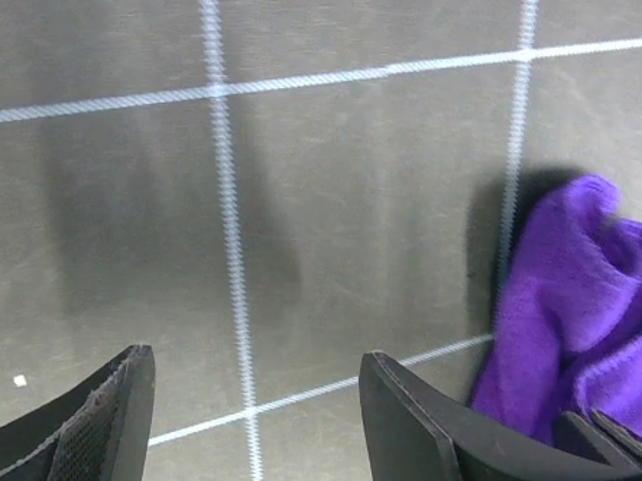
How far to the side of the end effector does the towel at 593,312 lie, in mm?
right by 117
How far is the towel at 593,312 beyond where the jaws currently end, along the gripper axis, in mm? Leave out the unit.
37
